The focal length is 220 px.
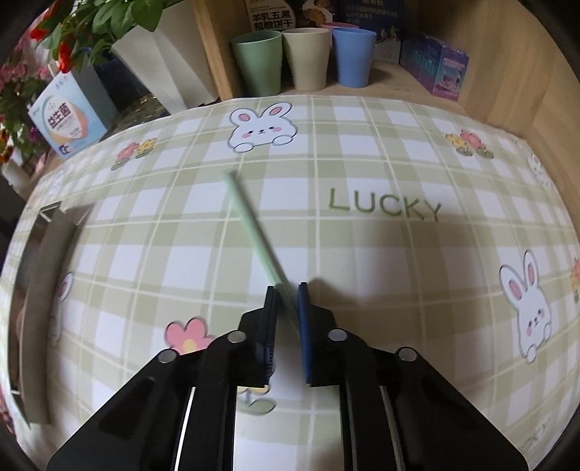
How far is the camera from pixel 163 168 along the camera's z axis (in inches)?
7.95

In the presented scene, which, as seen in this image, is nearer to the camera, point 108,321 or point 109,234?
point 108,321

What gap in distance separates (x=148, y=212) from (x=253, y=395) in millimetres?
170

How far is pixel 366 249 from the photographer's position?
0.137 m

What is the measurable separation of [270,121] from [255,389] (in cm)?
23.9

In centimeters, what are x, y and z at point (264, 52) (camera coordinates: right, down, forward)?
(-2.9, -24.9, 21.7)

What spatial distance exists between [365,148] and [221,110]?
18.7 cm

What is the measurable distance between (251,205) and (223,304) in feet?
0.243

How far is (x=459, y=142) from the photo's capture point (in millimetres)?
184

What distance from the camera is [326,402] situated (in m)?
0.096

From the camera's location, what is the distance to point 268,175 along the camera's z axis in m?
0.176

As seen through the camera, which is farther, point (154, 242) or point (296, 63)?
point (296, 63)

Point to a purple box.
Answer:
(439, 69)

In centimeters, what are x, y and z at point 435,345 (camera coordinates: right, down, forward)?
(9.0, 6.3, 10.2)

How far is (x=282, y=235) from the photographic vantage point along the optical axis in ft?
0.486

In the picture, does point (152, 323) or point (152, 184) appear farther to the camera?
point (152, 184)

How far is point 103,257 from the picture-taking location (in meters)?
0.157

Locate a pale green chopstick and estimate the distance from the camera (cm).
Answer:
(254,221), 15.6 cm

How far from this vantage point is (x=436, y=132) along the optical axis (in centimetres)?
19.3
